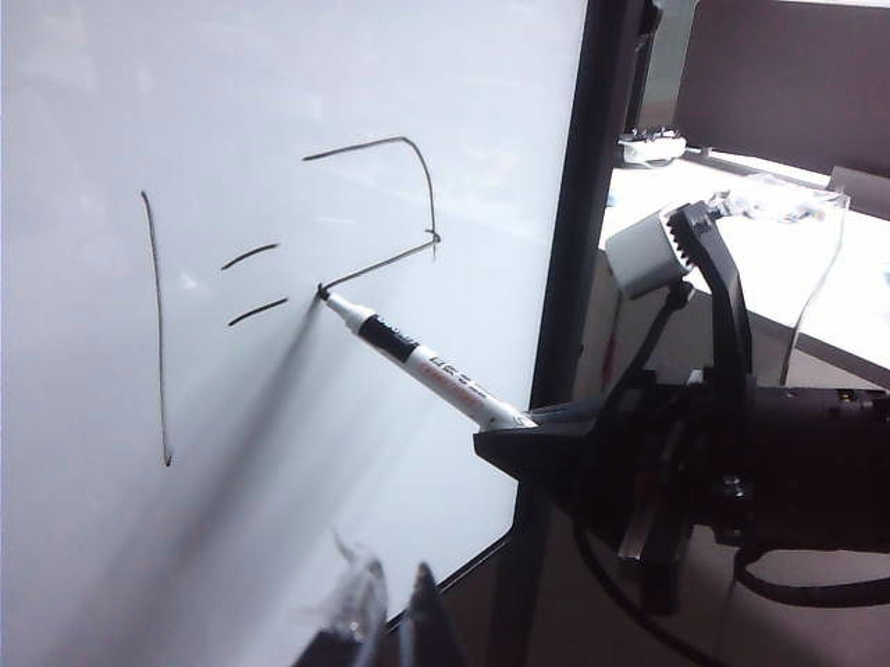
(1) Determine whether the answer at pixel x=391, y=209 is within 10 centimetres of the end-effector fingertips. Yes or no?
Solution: no
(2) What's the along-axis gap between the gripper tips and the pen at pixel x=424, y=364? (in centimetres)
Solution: Still 19.0 centimetres.
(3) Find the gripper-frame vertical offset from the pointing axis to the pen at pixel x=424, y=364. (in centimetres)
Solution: It's 7.8 centimetres down in the gripper's frame.
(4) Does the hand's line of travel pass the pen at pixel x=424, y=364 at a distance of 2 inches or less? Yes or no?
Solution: no
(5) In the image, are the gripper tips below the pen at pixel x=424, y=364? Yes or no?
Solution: Yes.
